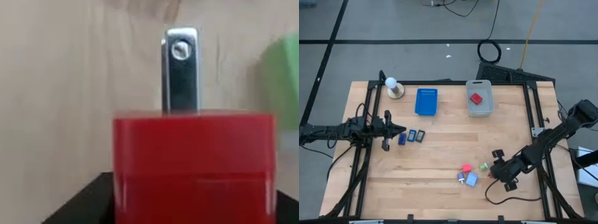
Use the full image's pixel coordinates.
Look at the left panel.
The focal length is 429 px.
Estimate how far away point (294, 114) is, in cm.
13.0
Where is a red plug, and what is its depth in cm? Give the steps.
Position in the image: (195, 200)
Edge pixels: (114, 190), (274, 190)
Size in the image = 274 - 114 = 160 px
True size ≈ 2.7 cm
Depth = focal length · true size / size in the image = 429 · 2.7 / 160 = 7.2 cm
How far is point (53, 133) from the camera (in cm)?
15.2
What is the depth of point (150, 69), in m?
0.153
